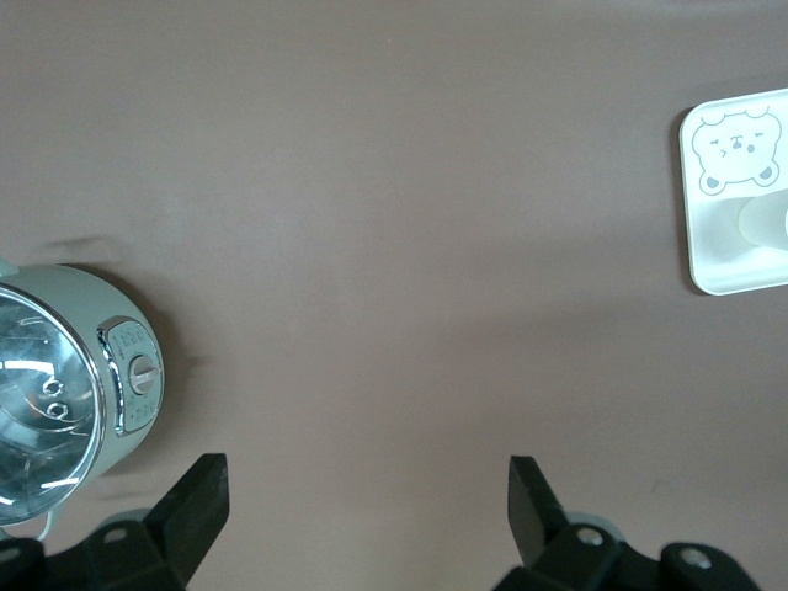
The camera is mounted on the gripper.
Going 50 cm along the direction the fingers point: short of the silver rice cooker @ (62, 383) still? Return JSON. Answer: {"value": false}
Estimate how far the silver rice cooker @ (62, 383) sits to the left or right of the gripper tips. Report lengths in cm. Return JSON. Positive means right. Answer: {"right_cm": -32.0}
